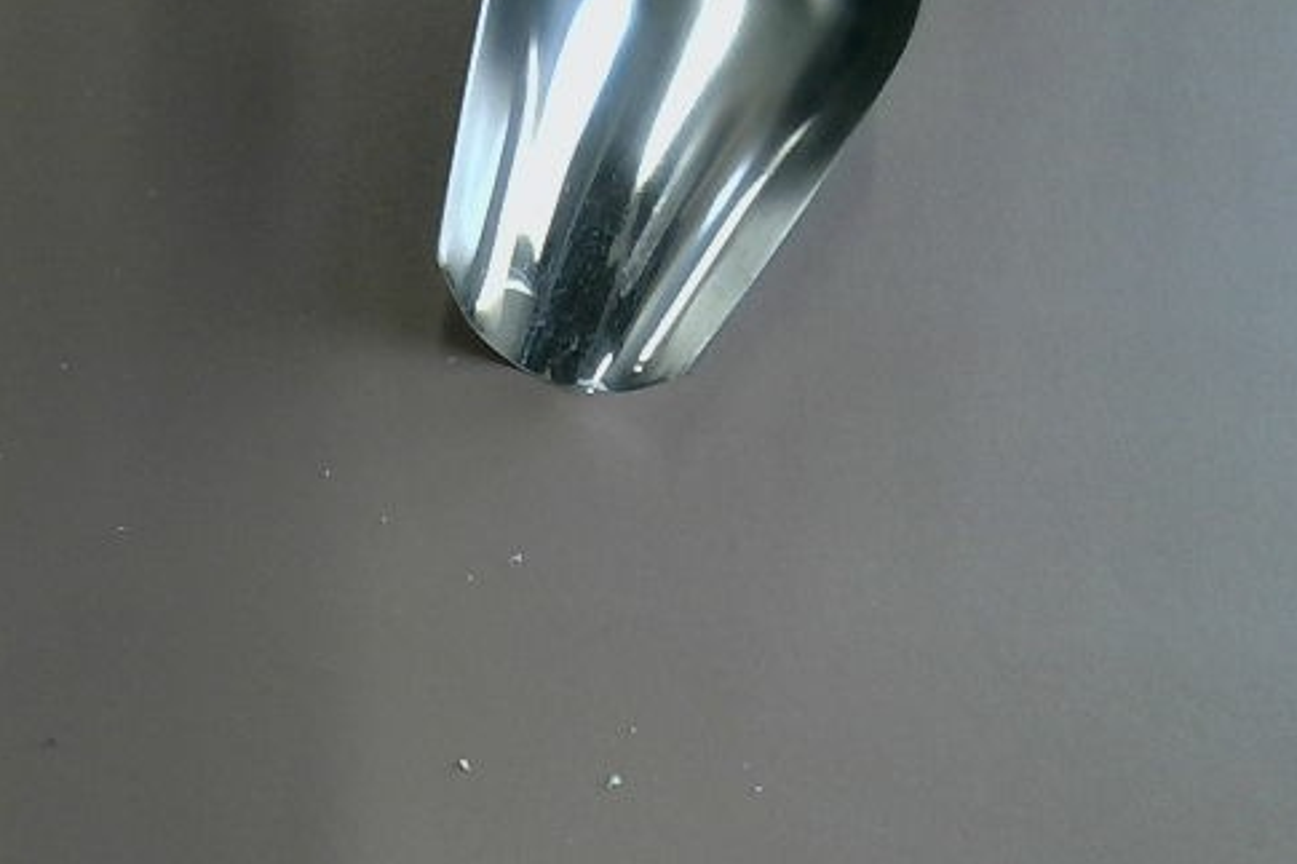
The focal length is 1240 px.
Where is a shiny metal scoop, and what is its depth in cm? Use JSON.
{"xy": [667, 94], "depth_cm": 29.6}
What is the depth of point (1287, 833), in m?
0.335
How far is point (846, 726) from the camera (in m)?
0.328
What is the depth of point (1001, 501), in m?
0.328
